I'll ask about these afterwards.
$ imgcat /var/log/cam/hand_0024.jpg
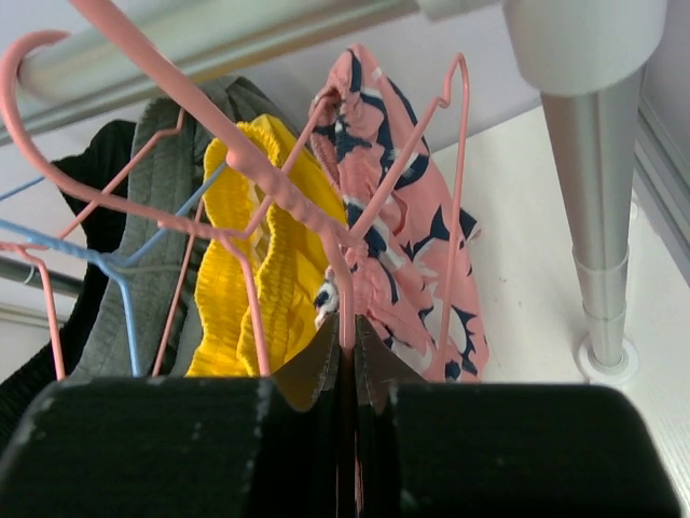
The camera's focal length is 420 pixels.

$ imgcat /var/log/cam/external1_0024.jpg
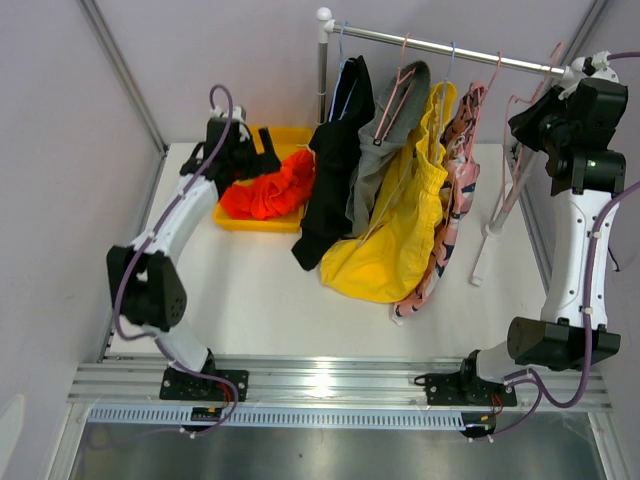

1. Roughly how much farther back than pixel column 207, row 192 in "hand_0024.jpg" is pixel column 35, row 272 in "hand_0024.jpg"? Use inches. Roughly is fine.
About 4 inches
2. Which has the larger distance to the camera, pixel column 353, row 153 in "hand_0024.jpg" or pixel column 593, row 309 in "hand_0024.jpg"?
Pixel column 353, row 153 in "hand_0024.jpg"
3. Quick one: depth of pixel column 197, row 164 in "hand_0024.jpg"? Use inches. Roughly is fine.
About 15 inches
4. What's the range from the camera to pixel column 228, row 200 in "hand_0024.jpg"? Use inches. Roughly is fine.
About 12 inches
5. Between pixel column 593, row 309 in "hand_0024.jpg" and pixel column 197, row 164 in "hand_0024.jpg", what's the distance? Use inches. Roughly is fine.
About 13 inches
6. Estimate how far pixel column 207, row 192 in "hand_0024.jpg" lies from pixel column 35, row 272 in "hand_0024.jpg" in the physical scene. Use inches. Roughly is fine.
About 10 inches
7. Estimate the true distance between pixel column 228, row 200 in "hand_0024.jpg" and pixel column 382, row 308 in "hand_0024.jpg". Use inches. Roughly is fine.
About 6 inches
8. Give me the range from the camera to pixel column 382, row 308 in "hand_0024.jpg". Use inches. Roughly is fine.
About 11 inches
